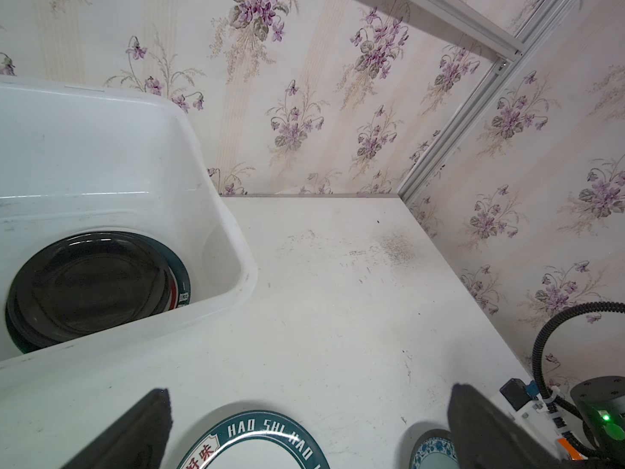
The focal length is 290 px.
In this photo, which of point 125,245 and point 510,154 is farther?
point 510,154

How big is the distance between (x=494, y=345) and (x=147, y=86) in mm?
759

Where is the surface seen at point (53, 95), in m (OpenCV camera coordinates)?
(-0.294, -0.148, 0.327)

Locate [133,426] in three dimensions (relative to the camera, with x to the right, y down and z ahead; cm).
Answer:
(-4.8, 4.8, 7.6)

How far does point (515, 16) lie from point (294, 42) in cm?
46.9

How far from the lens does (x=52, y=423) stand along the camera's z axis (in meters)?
0.266

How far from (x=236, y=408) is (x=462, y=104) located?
769mm

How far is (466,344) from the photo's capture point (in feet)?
1.843

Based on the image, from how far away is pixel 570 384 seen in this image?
604 millimetres

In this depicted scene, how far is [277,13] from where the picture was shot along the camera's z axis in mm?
418

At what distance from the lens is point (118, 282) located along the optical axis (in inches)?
13.81

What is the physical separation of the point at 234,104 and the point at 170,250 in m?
0.245

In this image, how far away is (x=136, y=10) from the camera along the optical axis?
350 mm

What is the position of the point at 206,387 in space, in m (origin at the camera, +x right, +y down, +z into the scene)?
(-0.125, 0.169, 0.336)

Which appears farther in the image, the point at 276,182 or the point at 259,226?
the point at 276,182

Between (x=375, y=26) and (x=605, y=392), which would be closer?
(x=605, y=392)

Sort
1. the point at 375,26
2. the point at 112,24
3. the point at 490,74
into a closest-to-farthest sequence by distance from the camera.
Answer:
1. the point at 112,24
2. the point at 375,26
3. the point at 490,74

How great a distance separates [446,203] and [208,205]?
2.212ft

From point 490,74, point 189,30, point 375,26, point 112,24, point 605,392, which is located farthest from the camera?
point 490,74

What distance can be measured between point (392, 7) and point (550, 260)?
57.2 cm

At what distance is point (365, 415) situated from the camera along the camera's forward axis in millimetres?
393

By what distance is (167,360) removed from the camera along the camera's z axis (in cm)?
33.6

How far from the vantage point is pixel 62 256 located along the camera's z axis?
0.336 meters
